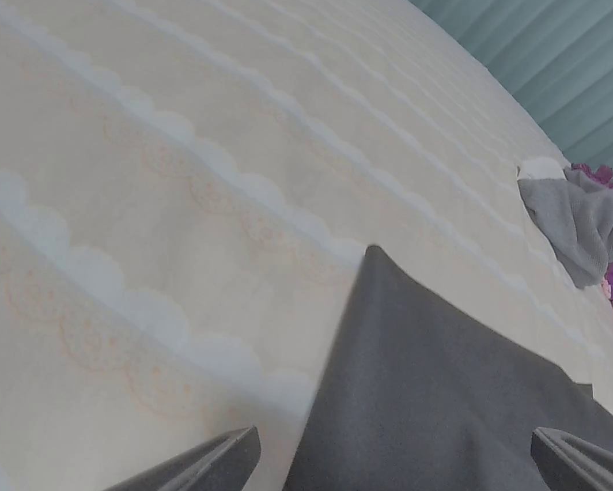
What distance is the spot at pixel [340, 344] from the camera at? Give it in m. 0.118 m
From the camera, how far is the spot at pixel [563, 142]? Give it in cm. 111.3 cm
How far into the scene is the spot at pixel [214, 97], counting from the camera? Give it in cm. 17.4 cm
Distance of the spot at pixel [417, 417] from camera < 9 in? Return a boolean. True
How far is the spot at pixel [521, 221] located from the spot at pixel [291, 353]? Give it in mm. 306 mm
